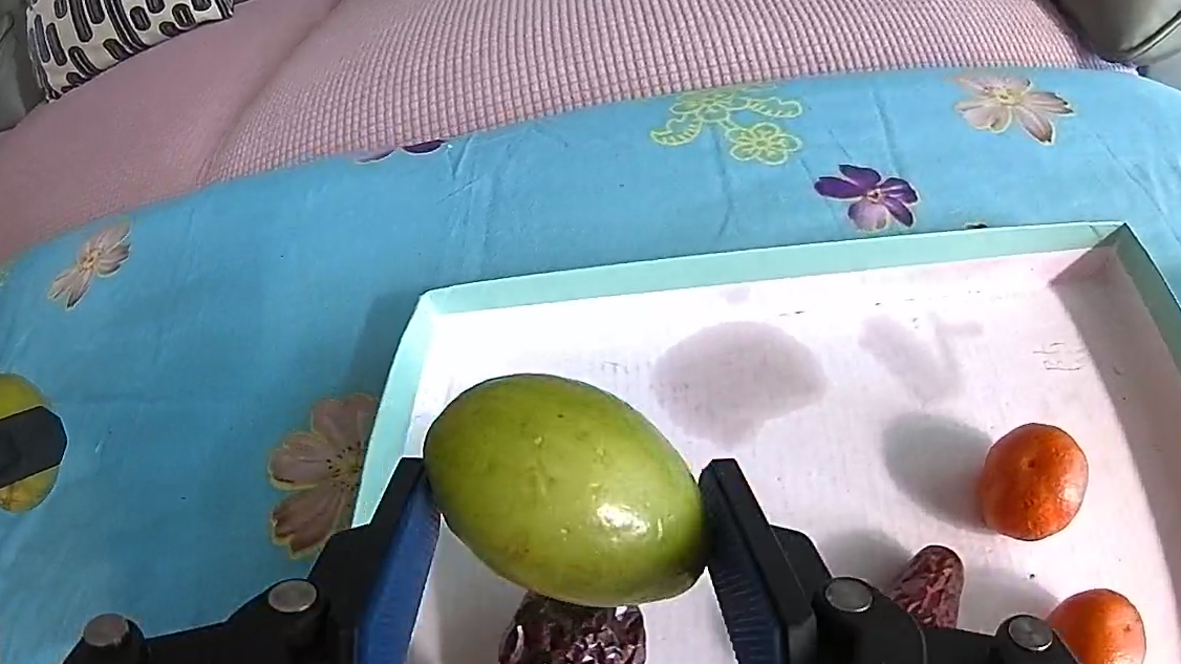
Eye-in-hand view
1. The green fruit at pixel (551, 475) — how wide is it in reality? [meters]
0.036 meters.
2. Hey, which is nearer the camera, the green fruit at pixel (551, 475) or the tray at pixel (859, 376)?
The green fruit.
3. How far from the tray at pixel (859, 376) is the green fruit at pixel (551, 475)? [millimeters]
155 millimeters.
